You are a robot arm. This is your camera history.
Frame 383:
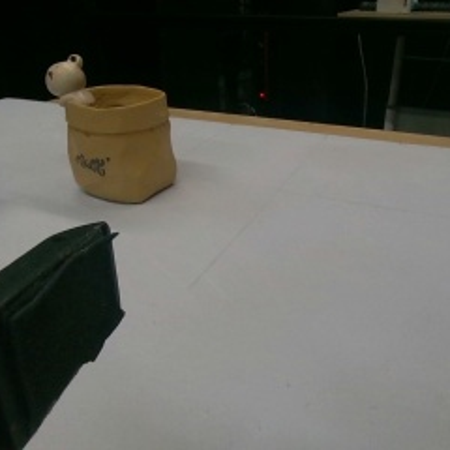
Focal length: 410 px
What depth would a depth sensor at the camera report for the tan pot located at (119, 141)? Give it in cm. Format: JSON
{"result_cm": 30}
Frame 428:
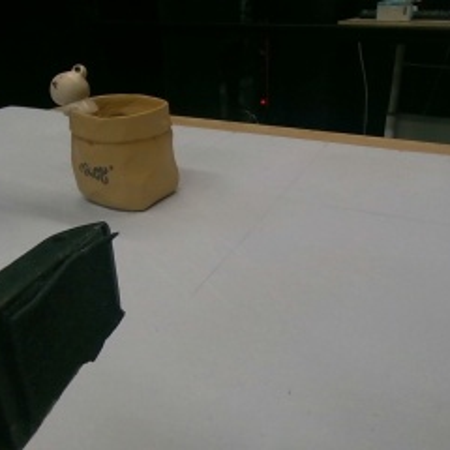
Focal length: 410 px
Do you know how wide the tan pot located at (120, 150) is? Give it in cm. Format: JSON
{"result_cm": 8}
